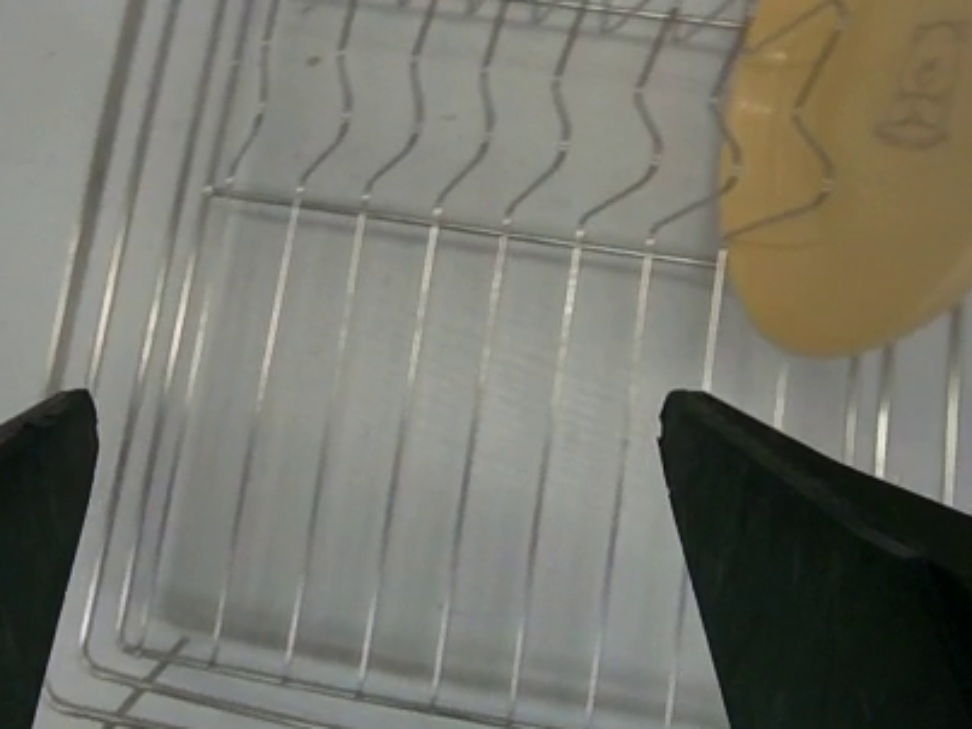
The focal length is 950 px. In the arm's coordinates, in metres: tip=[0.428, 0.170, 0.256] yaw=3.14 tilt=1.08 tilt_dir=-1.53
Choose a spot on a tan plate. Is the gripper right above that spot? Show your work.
Tan plate: pixel (939, 27)
Where the gripper would land: (427, 467)
Gap right in the image ≈ 0.172 m
Gap up in the image ≈ 0.133 m
Image right, in the arm's axes = (cos(yaw), sin(yaw)) = (cos(3.14), sin(3.14)) = (-1.000, 0.002)
Image up, in the arm's axes = (-sin(yaw), cos(yaw)) = (-0.002, -1.000)
Move = gap right × image right + gap up × image up = 0.172 × (-1.000, 0.002) + 0.133 × (-0.002, -1.000) = (-0.172, -0.133) m
New position = tip + move = (0.428, 0.170) + (-0.172, -0.133) = (0.256, 0.037) m
Length of the move = √((-0.172)² + (-0.133)²) = 0.217 m
Lined up (within 0.02 m)? 0.217 ≥ 0.02, so no
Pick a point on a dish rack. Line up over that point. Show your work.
Dish rack: pixel (399, 261)
Where the gripper would land: (427, 467)
Gap right in the image ≈ -0.011 m
Gap up in the image ≈ 0.090 m
Image right, in the arm's axes = (cos(yaw), sin(yaw)) = (cos(3.14), sin(3.14)) = (-1.000, 0.002)
Image up, in the arm's axes = (-sin(yaw), cos(yaw)) = (-0.002, -1.000)
Move = gap right × image right + gap up × image up = -0.011 × (-1.000, 0.002) + 0.090 × (-0.002, -1.000) = (0.011, -0.090) m
New position = tip + move = (0.428, 0.170) + (0.011, -0.090) = (0.439, 0.080) m
Length of the move = √(0.011² + (-0.090)²) = 0.091 m
Lined up to begin with (within 0.02 m)? 0.091 ≥ 0.02, so no
